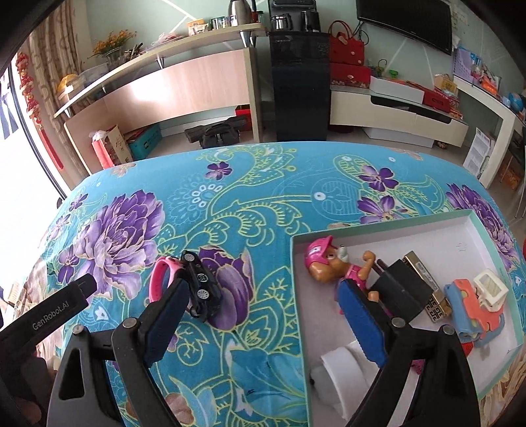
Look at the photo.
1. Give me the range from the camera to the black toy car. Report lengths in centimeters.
I'd estimate 15.7cm.
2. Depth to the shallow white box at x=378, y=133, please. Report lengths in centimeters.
Its depth is about 114.1cm.
